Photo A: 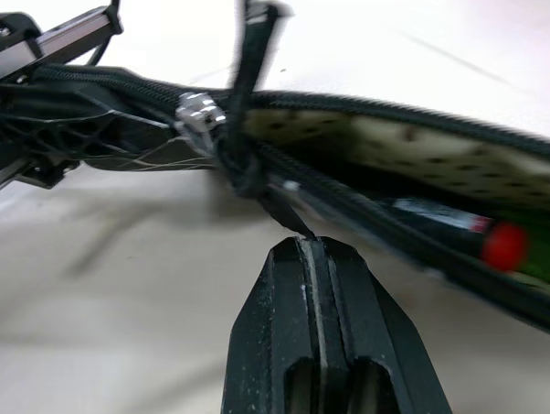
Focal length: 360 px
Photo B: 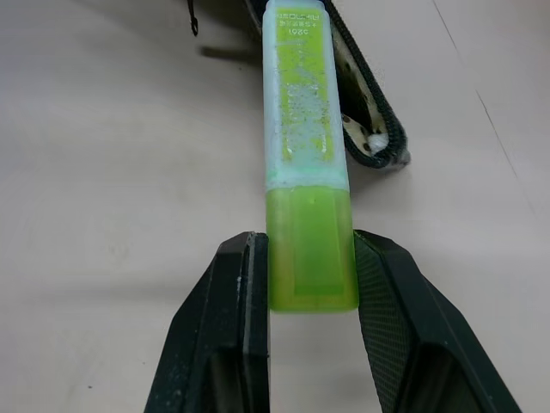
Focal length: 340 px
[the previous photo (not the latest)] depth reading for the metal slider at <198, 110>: 3.6 in
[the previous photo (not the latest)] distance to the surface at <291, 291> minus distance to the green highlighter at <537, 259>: -1.4 in
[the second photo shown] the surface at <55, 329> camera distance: 6.2 in
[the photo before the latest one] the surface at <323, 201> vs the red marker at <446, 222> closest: the surface at <323, 201>
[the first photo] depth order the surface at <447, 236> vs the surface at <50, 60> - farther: the surface at <50, 60>
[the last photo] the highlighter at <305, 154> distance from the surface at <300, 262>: 1.3 in
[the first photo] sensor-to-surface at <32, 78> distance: 5.3 in
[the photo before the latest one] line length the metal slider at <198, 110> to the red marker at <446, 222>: 3.1 in
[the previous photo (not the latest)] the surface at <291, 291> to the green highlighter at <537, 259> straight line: 3.2 in
